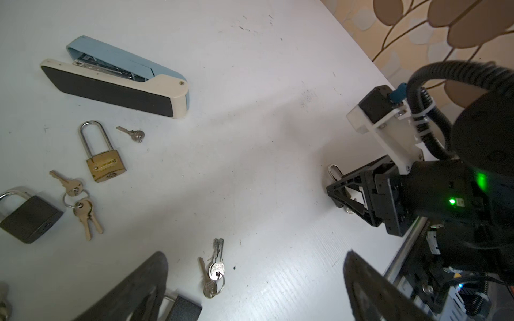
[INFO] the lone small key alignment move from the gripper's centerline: Left 158 mm, up 14 mm
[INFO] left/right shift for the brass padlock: Left 168 mm
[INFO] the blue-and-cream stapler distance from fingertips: 244 mm
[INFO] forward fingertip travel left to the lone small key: 162 mm
